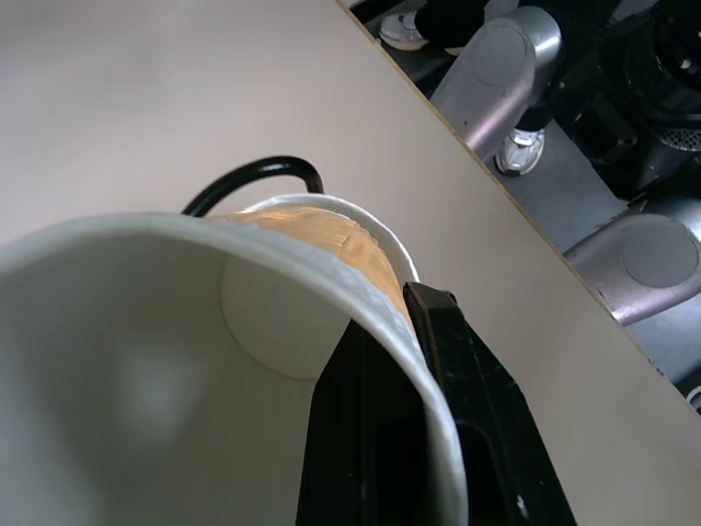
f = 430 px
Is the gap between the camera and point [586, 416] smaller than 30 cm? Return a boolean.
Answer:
True
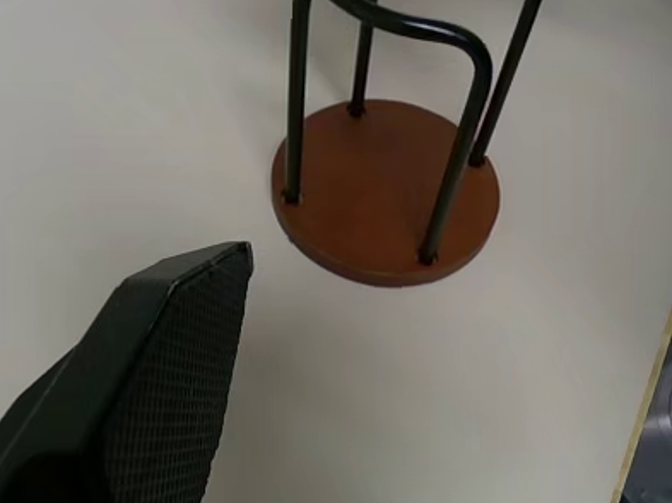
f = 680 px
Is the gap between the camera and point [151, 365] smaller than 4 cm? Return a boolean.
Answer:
False
